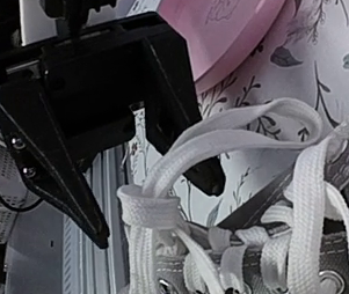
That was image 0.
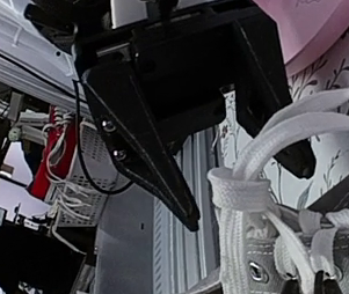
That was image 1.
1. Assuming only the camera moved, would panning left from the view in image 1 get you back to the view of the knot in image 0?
No.
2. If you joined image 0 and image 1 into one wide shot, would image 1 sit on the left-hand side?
Yes.
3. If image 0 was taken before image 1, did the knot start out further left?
Yes.
